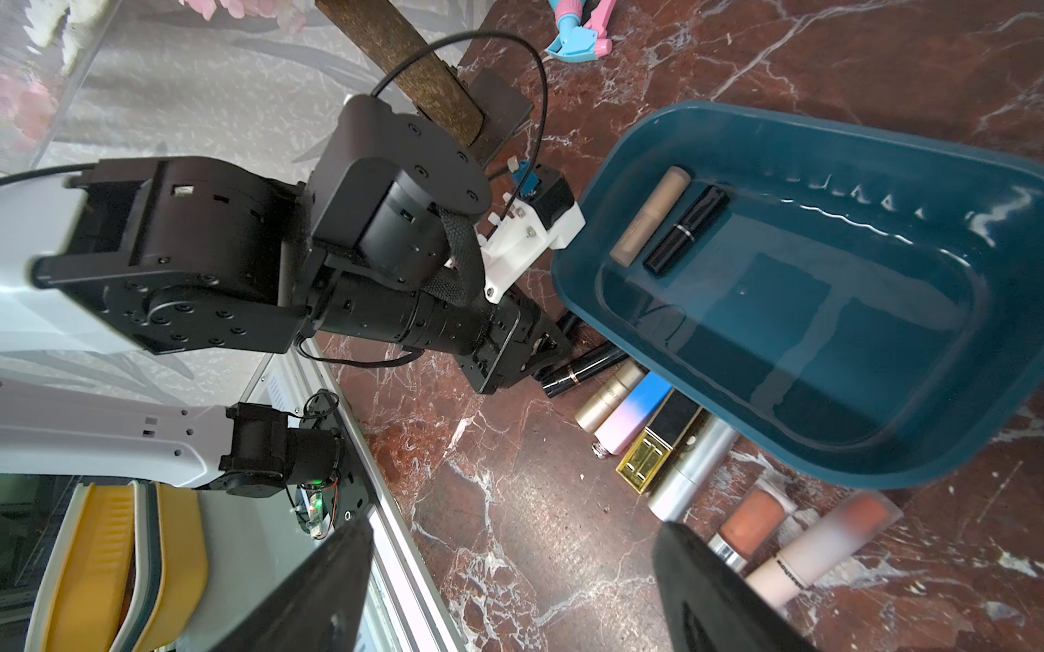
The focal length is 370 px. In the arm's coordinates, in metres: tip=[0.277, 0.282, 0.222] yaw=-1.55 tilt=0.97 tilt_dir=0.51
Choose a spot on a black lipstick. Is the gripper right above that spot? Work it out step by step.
Black lipstick: at (685, 230)
Where the gripper would land: (675, 499)
Error right in the image: about 0.035 m
Error up in the image: about 0.182 m
Image right, in the arm's axes = (cos(yaw), sin(yaw)) = (cos(-1.55), sin(-1.55)) = (0.021, -1.000)
Image up, in the arm's axes = (-sin(yaw), cos(yaw)) = (1.000, 0.021)
Move = error right * image right + error up * image up = 0.035 * (0.021, -1.000) + 0.182 * (1.000, 0.021) = (0.183, -0.031) m
Target = tip + move = (0.277, 0.282) + (0.183, -0.031) = (0.460, 0.251) m
Length of the move = sqrt(0.183^2 + (-0.031)^2) = 0.186 m
Lined up (within 0.02 m)? 0.186 >= 0.02, so no
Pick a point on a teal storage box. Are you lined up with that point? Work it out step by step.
Teal storage box: at (847, 451)
Where the gripper would land: (675, 499)
Error right in the image: about 0.097 m
Error up in the image: about 0.027 m
Image right, in the arm's axes = (cos(yaw), sin(yaw)) = (cos(-1.55), sin(-1.55)) = (0.021, -1.000)
Image up, in the arm's axes = (-sin(yaw), cos(yaw)) = (1.000, 0.021)
Move = error right * image right + error up * image up = 0.097 * (0.021, -1.000) + 0.027 * (1.000, 0.021) = (0.029, -0.096) m
Target = tip + move = (0.277, 0.282) + (0.029, -0.096) = (0.306, 0.186) m
Length of the move = sqrt(0.029^2 + (-0.096)^2) = 0.100 m
Lined up (within 0.02 m)? 0.100 >= 0.02, so no
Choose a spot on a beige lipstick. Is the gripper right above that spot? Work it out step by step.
Beige lipstick: at (651, 217)
Where the gripper would land: (675, 499)
Error right in the image: about 0.010 m (measured parallel to the ground, though from here the point appears left of the landing spot)
Error up in the image: about 0.204 m
Image right, in the arm's axes = (cos(yaw), sin(yaw)) = (cos(-1.55), sin(-1.55)) = (0.021, -1.000)
Image up, in the arm's axes = (-sin(yaw), cos(yaw)) = (1.000, 0.021)
Move = error right * image right + error up * image up = 0.010 * (0.021, -1.000) + 0.204 * (1.000, 0.021) = (0.204, -0.006) m
Target = tip + move = (0.277, 0.282) + (0.204, -0.006) = (0.481, 0.276) m
Length of the move = sqrt(0.204^2 + (-0.006)^2) = 0.204 m
Lined up (within 0.02 m)? 0.204 >= 0.02, so no
